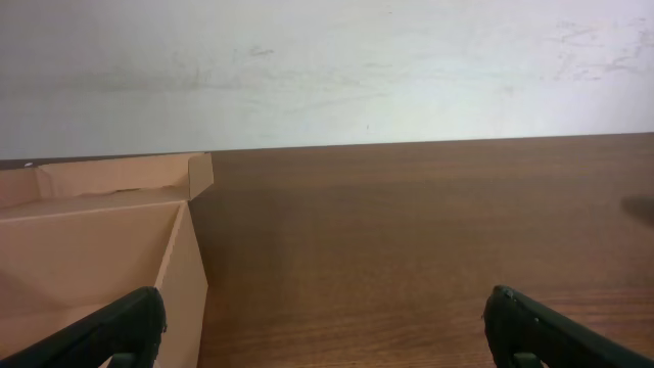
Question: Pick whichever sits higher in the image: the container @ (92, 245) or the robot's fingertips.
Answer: The container @ (92, 245).

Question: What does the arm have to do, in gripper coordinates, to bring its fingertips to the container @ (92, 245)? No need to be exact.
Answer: 8 in left, 4 in down, 6 in forward.

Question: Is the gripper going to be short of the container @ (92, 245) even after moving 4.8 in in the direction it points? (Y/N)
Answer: Y.

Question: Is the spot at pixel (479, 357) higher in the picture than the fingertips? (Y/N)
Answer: N.

